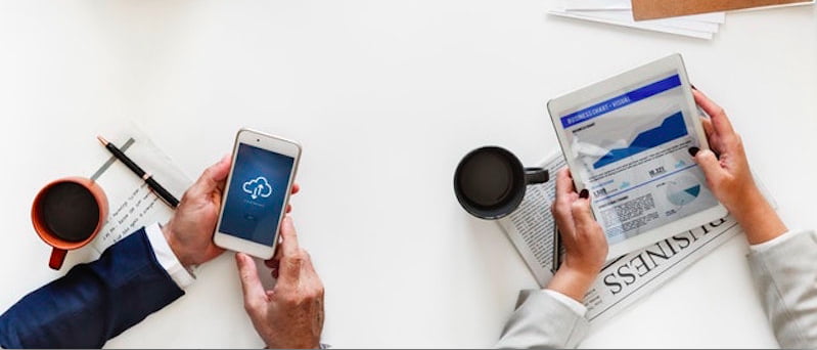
How much distance separates the camera from the tablet near column 637, row 155 (m)? Number only.
1.25
Say the depth of the white smartphone near column 257, row 192. Measure in m. Number only.
1.22
I need to know: is the notepad near column 132, row 186 over 2.2 metres from the camera?
No.
please estimate depth for the black coffee mug near column 493, row 182
Measure in m. Number only.
1.22
Quick check: how far is the white smartphone near column 257, row 192 from the copper coffee mug near column 69, row 215 (m)? Number only.
0.23
